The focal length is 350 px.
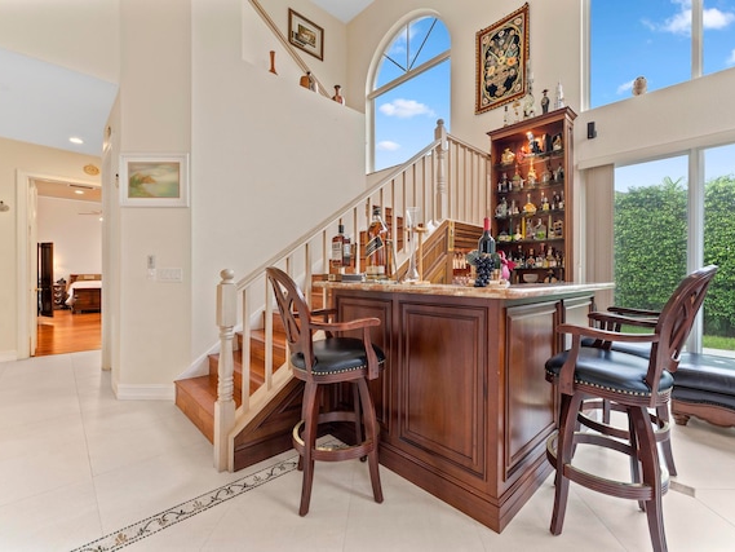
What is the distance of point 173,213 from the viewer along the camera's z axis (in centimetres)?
320

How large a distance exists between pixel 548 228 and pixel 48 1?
16.6 feet

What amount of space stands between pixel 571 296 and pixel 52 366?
5.56 metres

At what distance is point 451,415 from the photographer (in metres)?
1.70

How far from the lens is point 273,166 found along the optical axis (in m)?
3.76

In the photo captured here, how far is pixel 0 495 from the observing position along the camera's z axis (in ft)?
6.06

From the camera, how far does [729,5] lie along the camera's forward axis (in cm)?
296

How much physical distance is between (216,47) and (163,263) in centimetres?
211

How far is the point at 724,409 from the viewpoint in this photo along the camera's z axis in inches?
92.8

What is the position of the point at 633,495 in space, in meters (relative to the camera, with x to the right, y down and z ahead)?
(1.05, 0.87, 1.33)

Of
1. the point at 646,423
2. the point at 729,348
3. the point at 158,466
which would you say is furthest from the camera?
the point at 729,348

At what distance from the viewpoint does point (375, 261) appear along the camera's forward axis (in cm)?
225

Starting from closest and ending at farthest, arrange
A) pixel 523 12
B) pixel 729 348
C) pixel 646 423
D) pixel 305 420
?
pixel 646 423 < pixel 305 420 < pixel 729 348 < pixel 523 12

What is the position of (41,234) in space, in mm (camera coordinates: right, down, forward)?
(-8521, -1085, 9344)

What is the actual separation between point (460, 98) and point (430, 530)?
16.3 ft

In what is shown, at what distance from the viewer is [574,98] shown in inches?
145

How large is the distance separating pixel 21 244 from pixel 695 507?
22.6 ft

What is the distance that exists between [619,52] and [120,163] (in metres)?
5.02

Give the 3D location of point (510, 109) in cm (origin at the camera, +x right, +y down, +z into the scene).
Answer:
(176, -204, 418)

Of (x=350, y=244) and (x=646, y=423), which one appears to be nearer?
(x=646, y=423)

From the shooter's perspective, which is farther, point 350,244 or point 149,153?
point 149,153

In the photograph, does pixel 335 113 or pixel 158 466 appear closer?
pixel 158 466

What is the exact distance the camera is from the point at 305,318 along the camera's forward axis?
162cm
